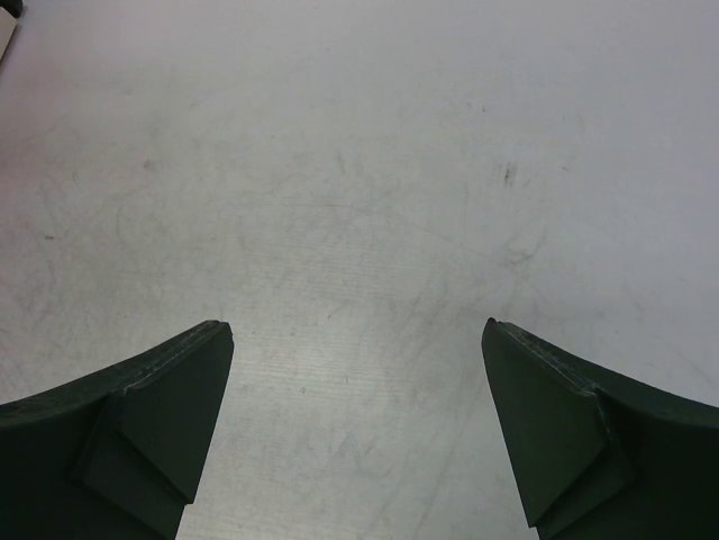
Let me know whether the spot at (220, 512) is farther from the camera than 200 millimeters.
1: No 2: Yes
2
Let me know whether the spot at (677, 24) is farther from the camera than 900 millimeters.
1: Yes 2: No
2
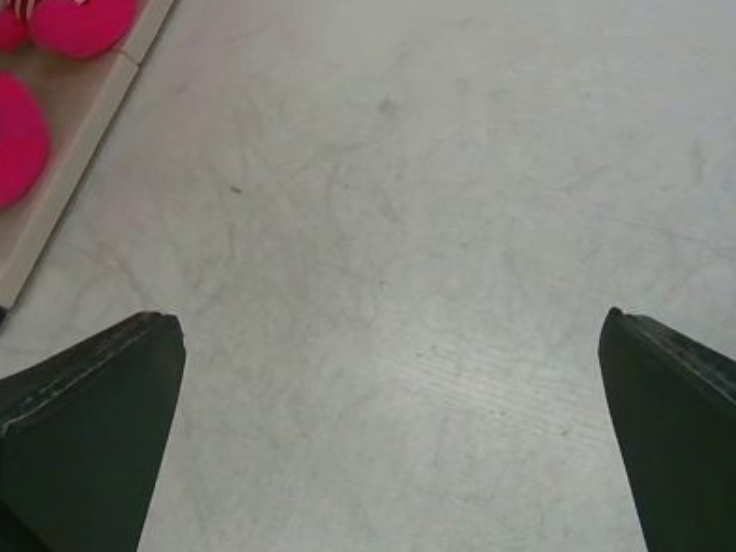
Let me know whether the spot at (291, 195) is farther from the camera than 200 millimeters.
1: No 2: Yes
2
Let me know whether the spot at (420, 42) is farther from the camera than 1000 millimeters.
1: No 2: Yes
1
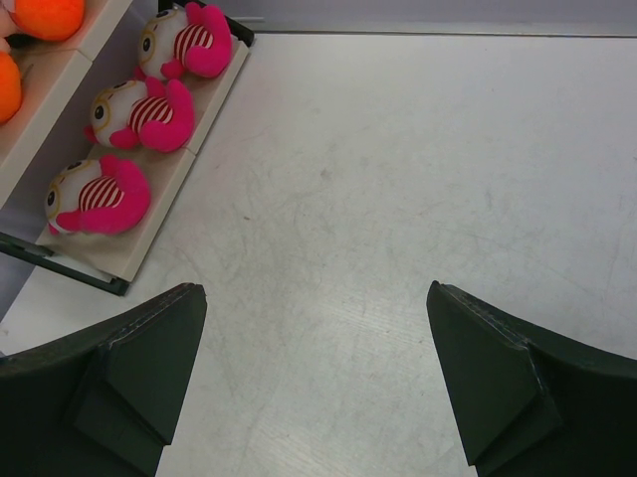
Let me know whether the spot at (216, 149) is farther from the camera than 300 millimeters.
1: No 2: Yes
2
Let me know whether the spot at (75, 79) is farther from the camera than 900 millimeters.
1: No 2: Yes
1
